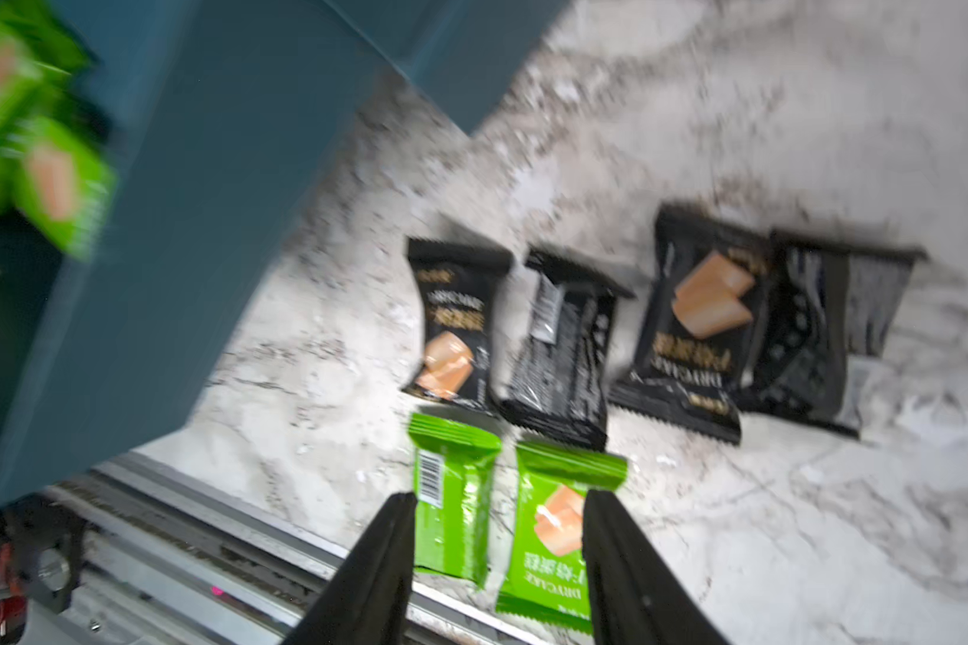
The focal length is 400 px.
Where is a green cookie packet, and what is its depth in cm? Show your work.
Position in the image: (64, 180)
Edge pixels: (42, 233), (78, 133)
Span in pixels = sqrt((78 - 42)**2 + (233 - 133)**2) = 106 px
Real span ~ 4.3 cm
Depth = focal length * real span / span in pixels = 400 * 4.3 / 106 = 16.2 cm
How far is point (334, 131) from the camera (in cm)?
12.8
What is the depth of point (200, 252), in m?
0.118
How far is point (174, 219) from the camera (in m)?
0.105
